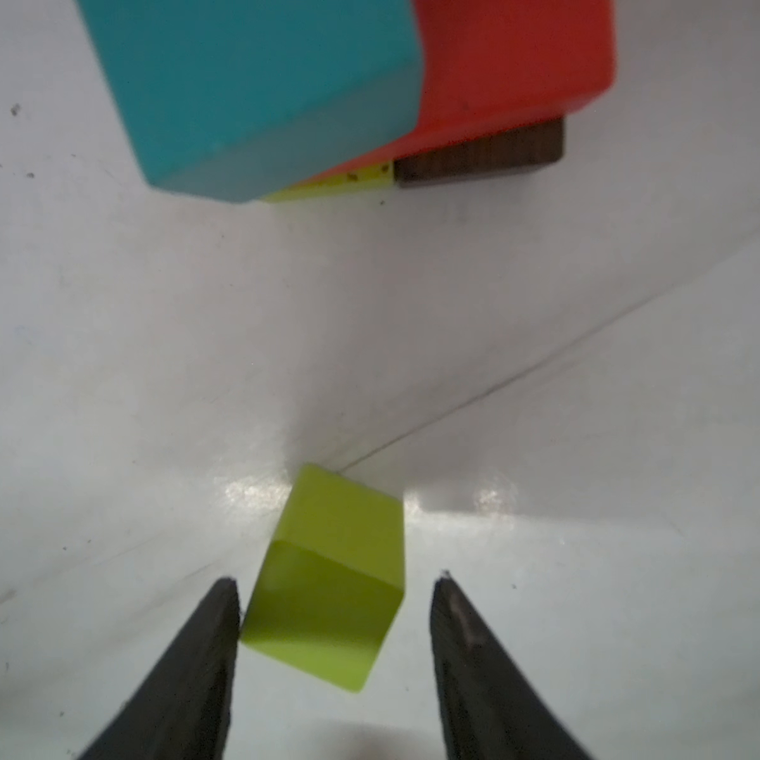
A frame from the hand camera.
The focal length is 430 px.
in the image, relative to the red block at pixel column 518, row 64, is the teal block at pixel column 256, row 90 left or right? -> left
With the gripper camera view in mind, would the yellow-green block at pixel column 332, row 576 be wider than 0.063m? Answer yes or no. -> no
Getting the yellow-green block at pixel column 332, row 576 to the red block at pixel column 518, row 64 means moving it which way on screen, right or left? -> right
